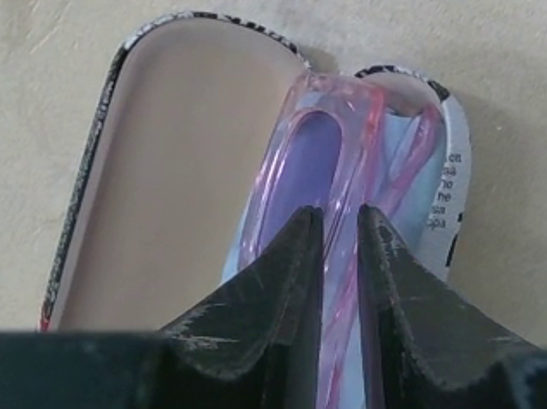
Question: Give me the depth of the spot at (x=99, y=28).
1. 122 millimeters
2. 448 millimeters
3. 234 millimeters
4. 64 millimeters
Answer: 3.

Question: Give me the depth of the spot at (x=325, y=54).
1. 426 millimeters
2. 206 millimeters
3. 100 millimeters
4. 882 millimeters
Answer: 2.

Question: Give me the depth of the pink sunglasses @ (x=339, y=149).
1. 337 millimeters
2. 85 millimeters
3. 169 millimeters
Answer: 3.

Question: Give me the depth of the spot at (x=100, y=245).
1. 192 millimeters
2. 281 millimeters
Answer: 1.

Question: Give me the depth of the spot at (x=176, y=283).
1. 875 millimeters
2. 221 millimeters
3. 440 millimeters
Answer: 2.

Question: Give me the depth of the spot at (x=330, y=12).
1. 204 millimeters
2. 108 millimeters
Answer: 1.

